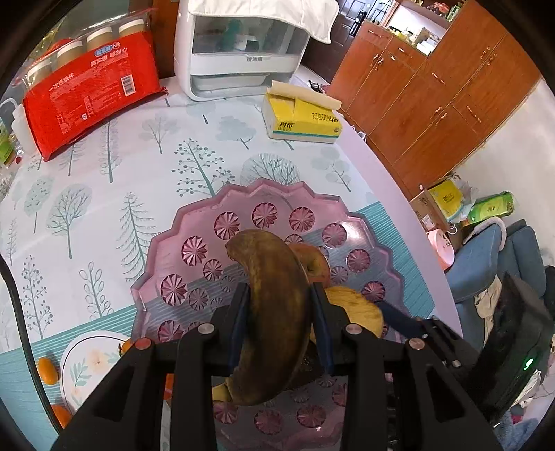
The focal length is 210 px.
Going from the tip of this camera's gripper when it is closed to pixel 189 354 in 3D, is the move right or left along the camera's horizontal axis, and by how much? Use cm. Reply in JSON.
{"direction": "left", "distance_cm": 3.0}

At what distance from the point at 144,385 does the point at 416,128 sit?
6.044ft

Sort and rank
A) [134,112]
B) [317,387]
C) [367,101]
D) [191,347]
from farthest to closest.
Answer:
[367,101], [134,112], [317,387], [191,347]

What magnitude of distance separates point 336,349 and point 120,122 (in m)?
0.468

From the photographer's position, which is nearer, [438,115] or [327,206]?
[327,206]

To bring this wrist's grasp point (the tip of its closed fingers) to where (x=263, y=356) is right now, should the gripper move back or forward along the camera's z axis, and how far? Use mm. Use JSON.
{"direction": "back", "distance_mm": 37}

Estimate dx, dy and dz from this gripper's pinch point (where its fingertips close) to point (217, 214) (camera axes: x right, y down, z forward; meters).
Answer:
(-0.057, -0.056, 0.074)

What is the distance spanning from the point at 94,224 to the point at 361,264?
1.150 ft

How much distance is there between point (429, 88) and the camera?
0.957m

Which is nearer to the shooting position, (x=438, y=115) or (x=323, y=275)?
(x=323, y=275)

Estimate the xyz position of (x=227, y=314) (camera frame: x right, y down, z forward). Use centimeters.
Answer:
(-2.2, 3.5, 8.9)

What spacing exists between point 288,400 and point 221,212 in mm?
206

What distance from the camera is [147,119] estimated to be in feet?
0.996

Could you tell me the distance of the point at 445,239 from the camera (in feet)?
3.552

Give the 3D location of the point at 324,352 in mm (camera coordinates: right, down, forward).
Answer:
(19, 46, 74)

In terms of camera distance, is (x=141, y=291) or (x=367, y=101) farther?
(x=367, y=101)

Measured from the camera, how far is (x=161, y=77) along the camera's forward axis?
0.366 metres

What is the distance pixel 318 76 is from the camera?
226.3 centimetres

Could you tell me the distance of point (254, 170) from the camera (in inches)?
12.24

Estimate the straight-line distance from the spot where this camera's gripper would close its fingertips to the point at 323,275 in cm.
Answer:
8.9

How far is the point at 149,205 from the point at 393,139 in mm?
1830

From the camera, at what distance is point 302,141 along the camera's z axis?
367 mm

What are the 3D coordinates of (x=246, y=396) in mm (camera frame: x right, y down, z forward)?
(-16, 88, 91)

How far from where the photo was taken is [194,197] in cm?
26.7

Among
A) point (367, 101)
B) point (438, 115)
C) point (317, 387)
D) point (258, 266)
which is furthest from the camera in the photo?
point (367, 101)

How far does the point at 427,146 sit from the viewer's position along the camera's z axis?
3.944ft

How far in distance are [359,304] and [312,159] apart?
10.85 inches
